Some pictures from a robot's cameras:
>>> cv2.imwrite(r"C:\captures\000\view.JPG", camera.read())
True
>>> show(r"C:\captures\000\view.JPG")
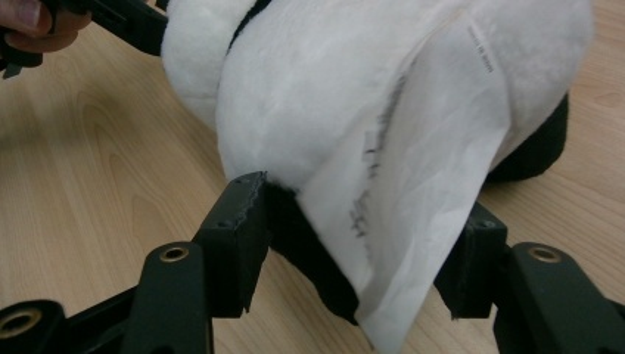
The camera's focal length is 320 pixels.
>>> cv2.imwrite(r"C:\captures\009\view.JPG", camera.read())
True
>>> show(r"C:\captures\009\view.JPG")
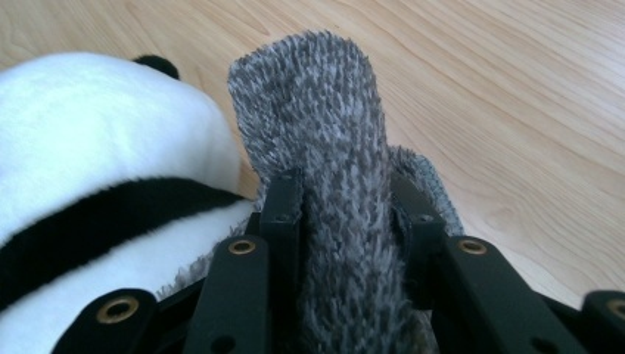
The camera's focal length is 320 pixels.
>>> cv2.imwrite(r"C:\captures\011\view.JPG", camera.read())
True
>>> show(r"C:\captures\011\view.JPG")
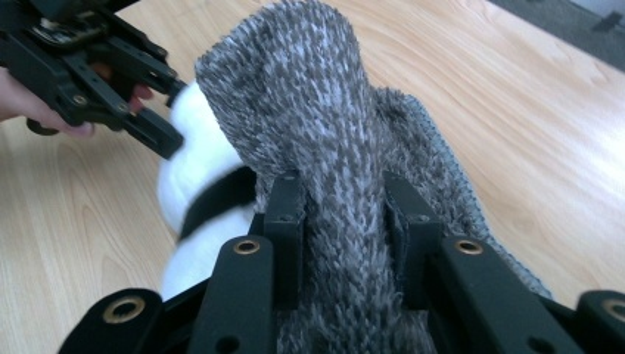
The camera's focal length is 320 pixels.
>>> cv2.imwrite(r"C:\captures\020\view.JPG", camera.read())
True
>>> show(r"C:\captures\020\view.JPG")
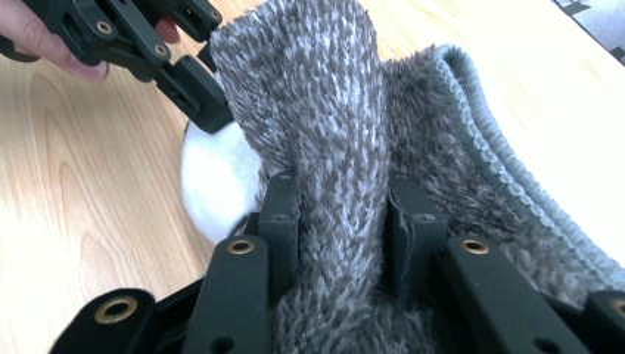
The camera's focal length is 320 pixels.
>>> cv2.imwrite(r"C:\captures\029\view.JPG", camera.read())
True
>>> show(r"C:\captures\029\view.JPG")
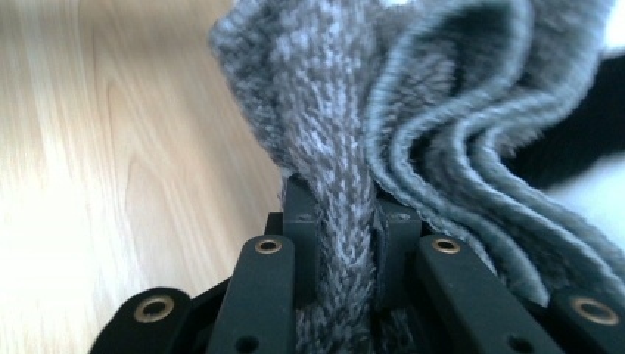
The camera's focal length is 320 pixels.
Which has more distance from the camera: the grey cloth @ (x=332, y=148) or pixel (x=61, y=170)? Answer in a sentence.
It's pixel (x=61, y=170).

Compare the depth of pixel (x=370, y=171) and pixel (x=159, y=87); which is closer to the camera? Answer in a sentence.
That would be pixel (x=370, y=171).

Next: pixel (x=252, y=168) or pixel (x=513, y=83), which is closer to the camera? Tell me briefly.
Pixel (x=513, y=83), it seems.

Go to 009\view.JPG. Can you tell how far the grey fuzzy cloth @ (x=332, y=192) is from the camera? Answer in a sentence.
I'd estimate 8.3 cm.

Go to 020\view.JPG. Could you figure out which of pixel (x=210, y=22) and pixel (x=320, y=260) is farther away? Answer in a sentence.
Pixel (x=210, y=22) is the farther one.

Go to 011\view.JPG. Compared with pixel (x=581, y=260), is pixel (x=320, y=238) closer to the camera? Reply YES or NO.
YES

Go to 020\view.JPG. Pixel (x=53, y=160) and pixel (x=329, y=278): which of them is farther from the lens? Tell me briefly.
Pixel (x=53, y=160).

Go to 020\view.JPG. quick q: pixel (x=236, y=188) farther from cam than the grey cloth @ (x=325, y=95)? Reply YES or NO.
YES

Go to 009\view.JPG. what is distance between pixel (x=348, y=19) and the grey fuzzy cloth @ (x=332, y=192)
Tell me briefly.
Around 19.5 cm, point to point.

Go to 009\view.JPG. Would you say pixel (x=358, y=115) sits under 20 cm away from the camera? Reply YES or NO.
YES

